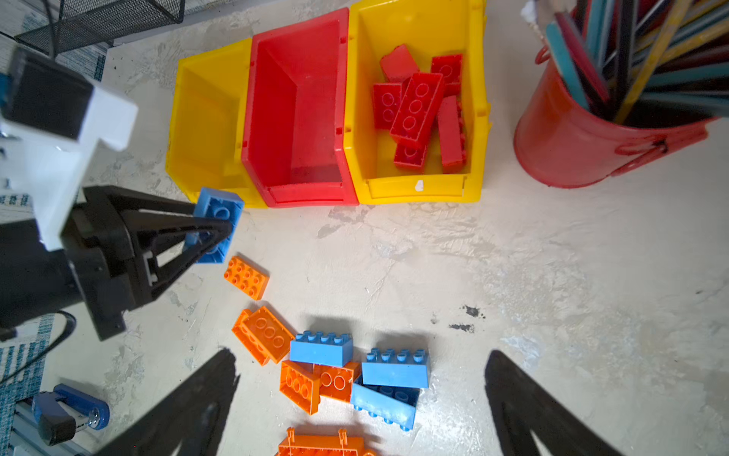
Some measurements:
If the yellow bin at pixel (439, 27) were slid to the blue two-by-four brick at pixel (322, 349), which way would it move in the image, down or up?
Down
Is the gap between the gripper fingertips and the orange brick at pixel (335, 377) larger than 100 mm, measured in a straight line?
Yes
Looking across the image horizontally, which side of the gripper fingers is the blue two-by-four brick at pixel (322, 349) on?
Left
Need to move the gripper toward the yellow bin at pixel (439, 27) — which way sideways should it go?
Right
